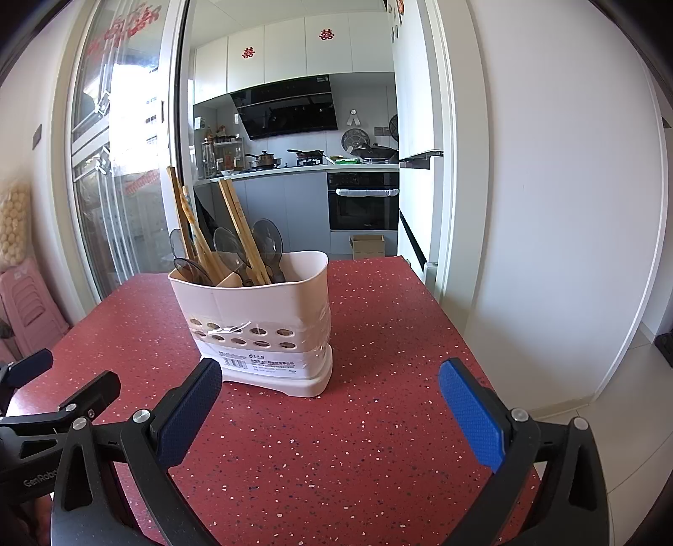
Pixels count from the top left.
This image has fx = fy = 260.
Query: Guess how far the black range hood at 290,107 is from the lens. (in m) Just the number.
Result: 1.887
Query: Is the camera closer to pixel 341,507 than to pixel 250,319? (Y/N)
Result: Y
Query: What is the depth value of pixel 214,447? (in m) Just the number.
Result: 0.187
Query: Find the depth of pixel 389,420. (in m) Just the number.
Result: 0.215
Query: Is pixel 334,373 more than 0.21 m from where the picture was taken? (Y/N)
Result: Y
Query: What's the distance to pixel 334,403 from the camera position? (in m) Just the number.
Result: 0.238
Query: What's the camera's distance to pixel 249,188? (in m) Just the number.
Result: 1.889
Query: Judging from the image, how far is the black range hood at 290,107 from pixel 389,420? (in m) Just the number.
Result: 2.447
